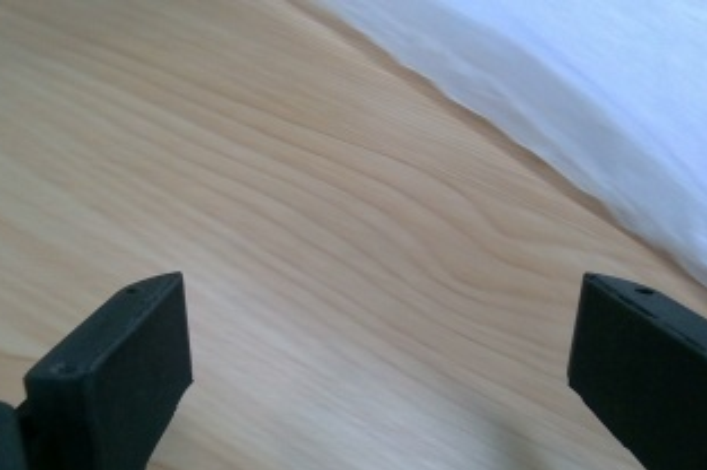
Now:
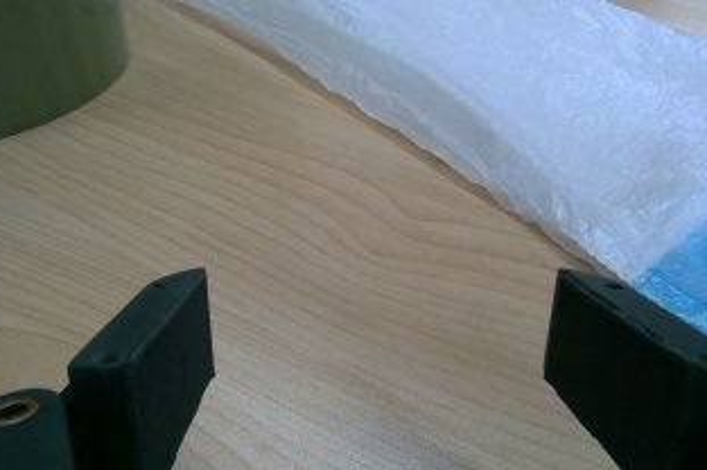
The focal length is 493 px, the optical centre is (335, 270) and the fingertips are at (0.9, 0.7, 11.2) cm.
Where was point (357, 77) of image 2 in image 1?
[438, 51]
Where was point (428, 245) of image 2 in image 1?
[527, 273]
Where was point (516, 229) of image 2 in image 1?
[640, 256]
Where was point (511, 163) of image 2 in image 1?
[637, 170]
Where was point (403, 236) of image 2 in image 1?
[495, 259]
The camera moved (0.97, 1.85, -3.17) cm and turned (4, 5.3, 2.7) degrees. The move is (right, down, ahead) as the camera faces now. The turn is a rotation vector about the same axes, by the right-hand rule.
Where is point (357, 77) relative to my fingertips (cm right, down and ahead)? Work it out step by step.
Same point in image 1: (438, 51)
Lens distortion: small
With the camera's turn undone = (438, 51) rotated by (-4, -5.3, -2.7) degrees = (380, 90)
Shift in x = 380 - 357 = 23 px
Pixels from centre = 380 - 335 = 45 px
Depth = (focal length * move right - pixels from centre * move ahead) / shift = (493 * 0.97 - 45 * (-3.17)) / 23 = (478.21 - (-142.65)) / 23 = 620.86 / 23 = 27.0 cm
Right of the camera = (x - centre x) * depth / focal length = (357 - 335) * 27.0 / 493 = 1.2 cm
Down from the camera = (y - centre y) * depth / focal length = (77 - 270) * 27.0 / 493 = -10.6 cm
From the fingertips = (right, down, depth) - fingertips = (1.2, -10.6, 27.0) - (0.9, 0.7, 11.2) = (0.3, -11.3, 15.8) cm
Between the fingers? no
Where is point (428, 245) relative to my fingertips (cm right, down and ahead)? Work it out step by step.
Same point in image 1: (527, 273)
Lens distortion: small
With the camera's turn undone = (527, 273) rotated by (-4, -5.3, -2.7) degrees = (477, 299)
Shift in y = 299 - 245 = 54 px
Pixels from centre = 299 - 270 = 29 px
Depth = (focal length * move down - pixels from centre * move ahead) / shift = (493 * 1.85 - 29 * (-3.17)) / 54 = (912.05 - (-91.93)) / 54 = 1003.98 / 54 = 18.6 cm
Right of the camera = (x - centre x) * depth / focal length = (428 - 335) * 18.6 / 493 = 3.5 cm
Down from the camera = (y - centre y) * depth / focal length = (245 - 270) * 18.6 / 493 = -0.9 cm
From the fingertips = (right, down, depth) - fingertips = (3.5, -0.9, 18.6) - (0.9, 0.7, 11.2) = (2.6, -1.6, 7.4) cm
Between the fingers? no
